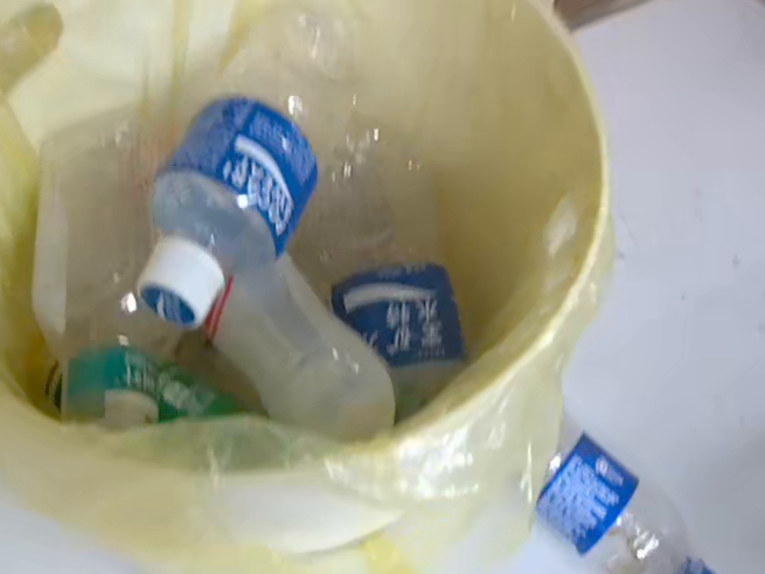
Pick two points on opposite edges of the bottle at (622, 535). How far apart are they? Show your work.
Real size ≈ 5.6 cm
Edge pixels: (597, 569), (659, 490)
Size in pixels = √((659 - 597)² + (569 - 490)²) = 100 px
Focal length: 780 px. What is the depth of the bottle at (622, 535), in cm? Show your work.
Distance = focal length · real size / size in pixels = 780 · 5.6 / 100 = 43.7 cm
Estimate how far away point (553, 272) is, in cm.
27.6
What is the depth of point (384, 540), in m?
0.254
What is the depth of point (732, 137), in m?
0.669
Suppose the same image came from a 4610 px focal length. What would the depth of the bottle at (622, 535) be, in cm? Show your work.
Distance = focal length · real size / size in pixels = 4610 · 5.6 / 100 = 258.2 cm
